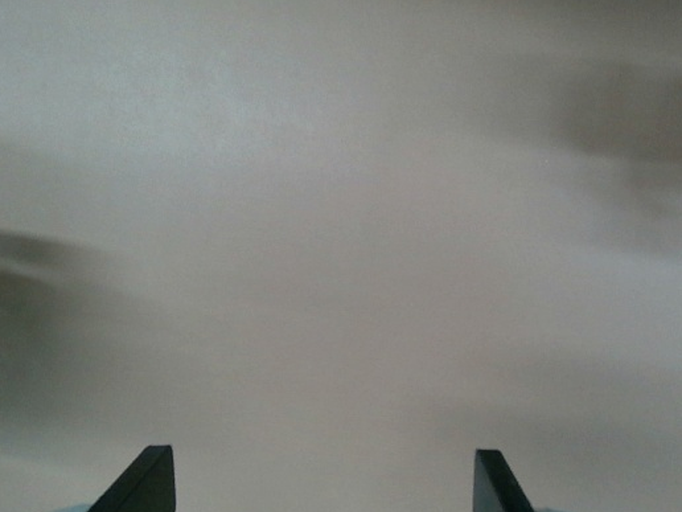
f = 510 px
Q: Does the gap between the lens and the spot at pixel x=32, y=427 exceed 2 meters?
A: nope
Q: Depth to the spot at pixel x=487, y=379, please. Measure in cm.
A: Depth: 59.4 centimeters.
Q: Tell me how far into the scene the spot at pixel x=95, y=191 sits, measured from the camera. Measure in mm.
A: Approximately 623 millimeters.
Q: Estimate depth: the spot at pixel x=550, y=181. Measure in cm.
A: Somewhere near 56.4 centimeters.
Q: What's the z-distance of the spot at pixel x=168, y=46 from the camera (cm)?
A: I'd estimate 59.7 centimeters.
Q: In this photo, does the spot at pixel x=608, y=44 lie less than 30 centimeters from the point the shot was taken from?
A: nope
